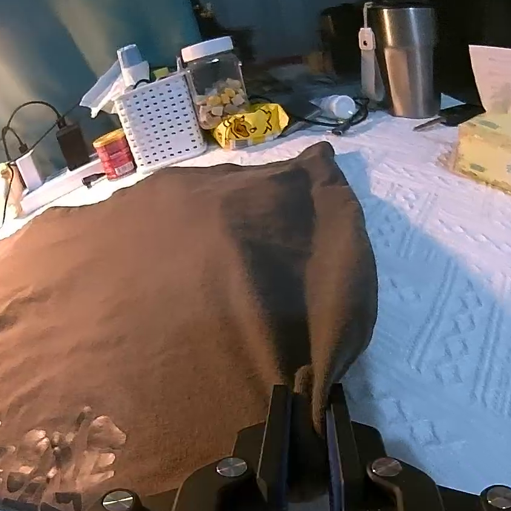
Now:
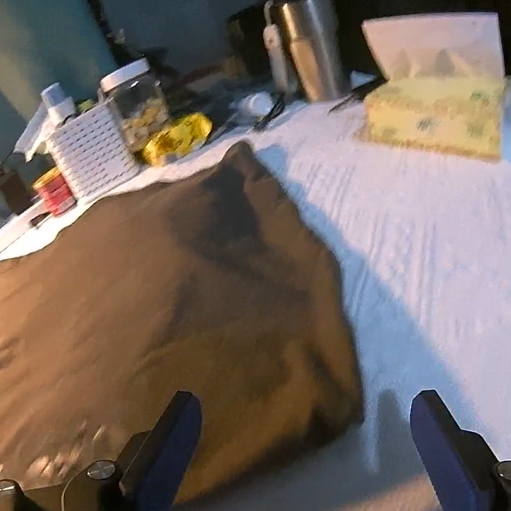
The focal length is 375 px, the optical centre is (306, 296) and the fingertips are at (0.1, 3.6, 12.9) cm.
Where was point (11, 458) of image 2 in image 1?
[11, 419]
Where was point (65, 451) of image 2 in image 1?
[62, 431]
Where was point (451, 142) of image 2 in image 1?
out of view
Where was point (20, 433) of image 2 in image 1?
[26, 396]
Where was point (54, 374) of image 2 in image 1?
[74, 344]
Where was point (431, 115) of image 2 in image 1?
out of view
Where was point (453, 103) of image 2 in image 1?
out of view
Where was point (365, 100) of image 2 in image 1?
[459, 127]
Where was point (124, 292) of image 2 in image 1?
[167, 272]
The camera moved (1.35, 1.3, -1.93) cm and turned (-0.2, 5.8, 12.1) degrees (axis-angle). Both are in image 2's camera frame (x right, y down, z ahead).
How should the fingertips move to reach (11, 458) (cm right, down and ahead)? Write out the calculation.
Same point in image 1: (11, 419)
Lens distortion: too large to triangulate
Depth by eye ≈ 16.0 cm
Right of the camera ≈ -18.1 cm
Down from the camera ≈ 9.9 cm
From the fingertips = (right, down, depth) - fingertips = (-18.1, 9.9, 16.0) - (0.1, 3.6, 12.9) = (-18.2, 6.3, 3.1) cm
Would closing now pinch that exact spot? no
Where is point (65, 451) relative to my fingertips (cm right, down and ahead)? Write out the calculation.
Same point in image 1: (62, 431)
Lens distortion: too large to triangulate
Depth by eye ≈ 15.7 cm
Right of the camera ≈ -12.8 cm
Down from the camera ≈ 8.2 cm
From the fingertips = (right, down, depth) - fingertips = (-12.8, 8.2, 15.7) - (0.1, 3.6, 12.9) = (-12.9, 4.6, 2.8) cm
Would closing now pinch that exact spot? no
